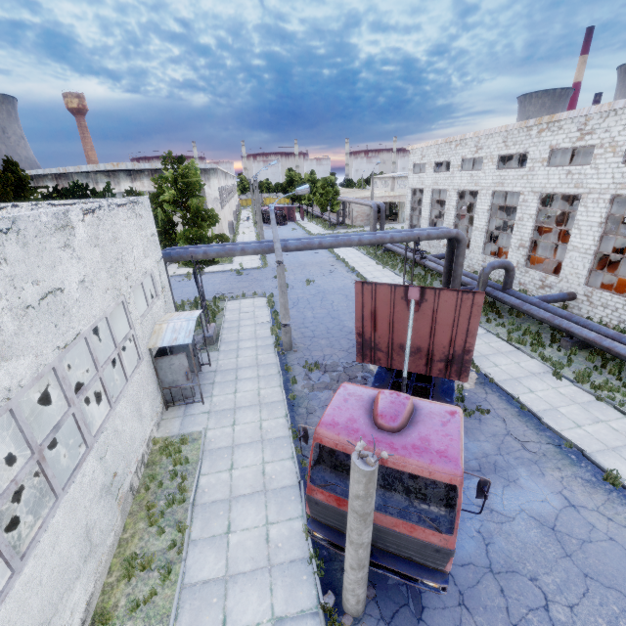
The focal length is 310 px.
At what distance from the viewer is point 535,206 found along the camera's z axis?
21328mm

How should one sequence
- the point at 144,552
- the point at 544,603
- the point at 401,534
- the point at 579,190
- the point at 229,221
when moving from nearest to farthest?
the point at 401,534 < the point at 544,603 < the point at 144,552 < the point at 579,190 < the point at 229,221

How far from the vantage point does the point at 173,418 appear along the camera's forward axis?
40.3ft

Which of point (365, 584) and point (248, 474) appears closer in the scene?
point (365, 584)

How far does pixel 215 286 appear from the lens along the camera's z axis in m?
27.8

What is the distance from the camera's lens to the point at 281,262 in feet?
50.8

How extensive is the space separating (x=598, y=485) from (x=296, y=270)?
26196mm

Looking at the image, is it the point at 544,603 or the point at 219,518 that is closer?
the point at 544,603

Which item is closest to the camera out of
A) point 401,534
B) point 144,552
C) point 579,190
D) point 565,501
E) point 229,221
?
point 401,534

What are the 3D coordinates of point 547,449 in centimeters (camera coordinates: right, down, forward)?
(761, 443, 1016)

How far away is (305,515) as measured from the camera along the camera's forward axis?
835 centimetres

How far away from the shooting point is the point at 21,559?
5.18 metres

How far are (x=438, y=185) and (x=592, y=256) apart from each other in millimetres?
17126

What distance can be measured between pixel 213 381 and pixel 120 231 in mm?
7337

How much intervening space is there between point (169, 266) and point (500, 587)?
3664 centimetres

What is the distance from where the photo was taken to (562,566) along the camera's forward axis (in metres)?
7.16

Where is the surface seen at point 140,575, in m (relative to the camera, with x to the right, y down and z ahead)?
(-4.06, 6.17, 7.36)

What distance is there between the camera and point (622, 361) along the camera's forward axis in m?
13.8

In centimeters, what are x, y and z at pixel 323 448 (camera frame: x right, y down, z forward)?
(24, 316, 730)

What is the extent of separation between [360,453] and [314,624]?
4.80m

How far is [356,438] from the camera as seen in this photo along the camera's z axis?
6129 mm

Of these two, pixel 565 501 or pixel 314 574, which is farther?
pixel 565 501

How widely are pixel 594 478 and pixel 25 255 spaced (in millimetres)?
15275
